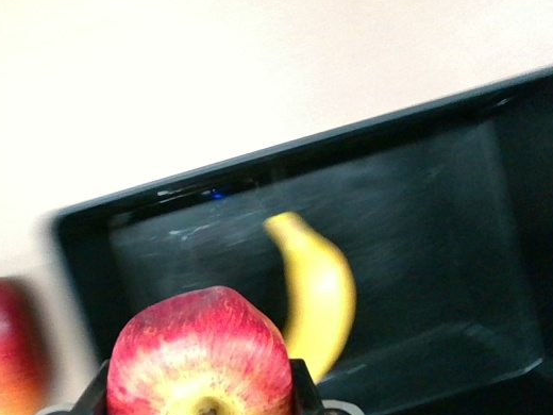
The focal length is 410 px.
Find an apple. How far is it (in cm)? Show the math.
Location: (199, 393)
Endpoints: (107, 379), (290, 379)
Size in pixels = 290 - 107 = 183 px
Actual size ≈ 5.9 cm
Depth = focal length · actual size / size in pixels = 410 · 5.9 / 183 = 13.2 cm
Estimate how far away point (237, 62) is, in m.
0.305
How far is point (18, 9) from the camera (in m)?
0.297
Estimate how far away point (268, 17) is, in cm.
30.2
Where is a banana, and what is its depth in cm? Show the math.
Location: (319, 278)
Endpoints: (302, 218), (329, 367)
Size in pixels = √((329 - 302)² + (367 - 218)²) = 151 px
Actual size ≈ 11.0 cm
Depth = focal length · actual size / size in pixels = 410 · 11.0 / 151 = 29.9 cm
